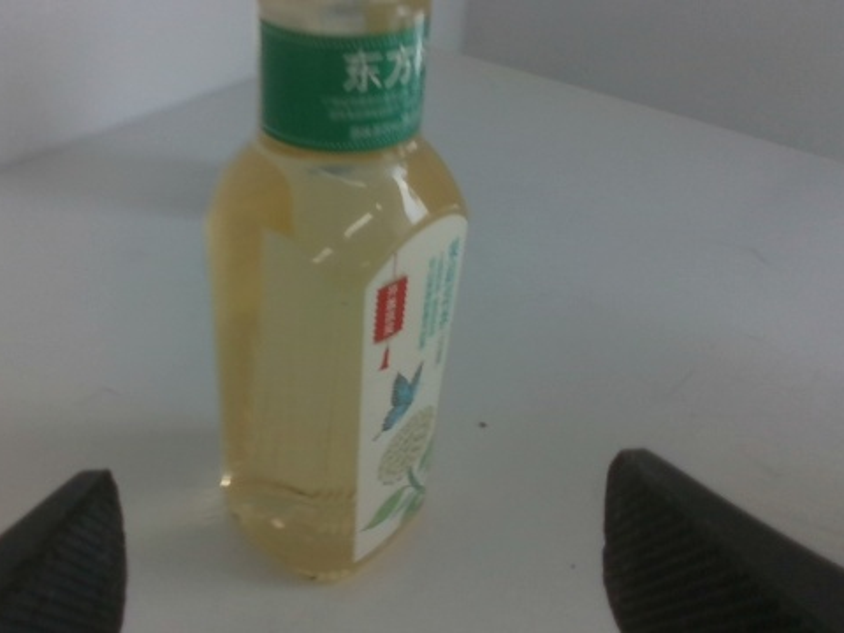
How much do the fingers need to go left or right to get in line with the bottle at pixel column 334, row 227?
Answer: 6 millimeters to the left.
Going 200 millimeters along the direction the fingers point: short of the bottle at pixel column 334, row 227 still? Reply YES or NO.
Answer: NO.
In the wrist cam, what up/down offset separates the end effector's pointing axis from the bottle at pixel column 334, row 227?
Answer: 21 millimeters up.
